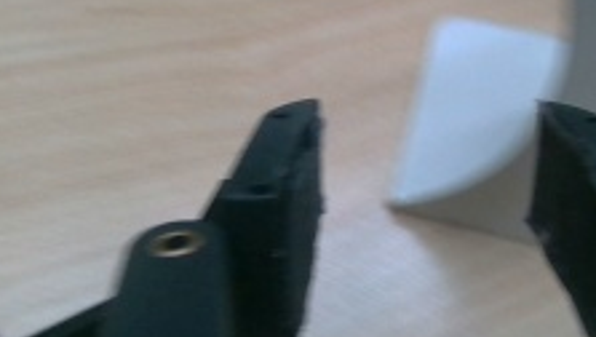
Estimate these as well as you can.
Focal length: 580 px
Which one is more in the foreground, point (346,180) or point (487,316)?
Answer:
point (487,316)
Depth estimate for point (482,135), please. Use centimeters.
Answer:
~17.5 cm
How far into the scene is point (108,284), counting from the camera? Use centimeters.
Answer:
~15.3 cm
How far is point (354,153) from me, looking through this camera? Use centimeters.
Answer:
~17.3 cm
What's the as-the-crow-flies distance from point (153,113) to point (108,284)? Use centimeters.
Answer:
~5.5 cm
